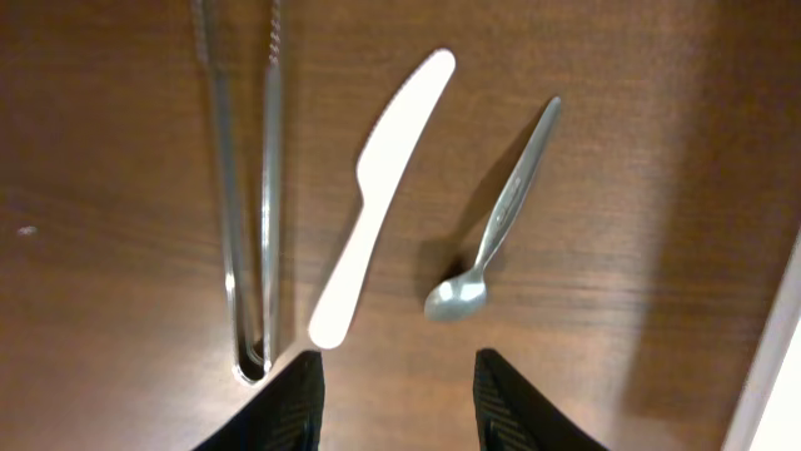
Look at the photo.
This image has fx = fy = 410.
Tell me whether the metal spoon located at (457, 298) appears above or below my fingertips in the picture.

Above.

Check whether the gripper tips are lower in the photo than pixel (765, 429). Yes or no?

No.

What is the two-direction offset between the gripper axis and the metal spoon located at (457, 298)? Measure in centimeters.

Right 3.0cm / down 5.9cm.

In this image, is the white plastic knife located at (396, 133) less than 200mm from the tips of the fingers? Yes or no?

Yes.

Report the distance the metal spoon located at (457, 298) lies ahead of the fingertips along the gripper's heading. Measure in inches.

4.3in.

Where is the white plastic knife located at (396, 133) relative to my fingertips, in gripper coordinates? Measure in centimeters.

Left 0.2cm / up 2.5cm / forward 13.0cm.

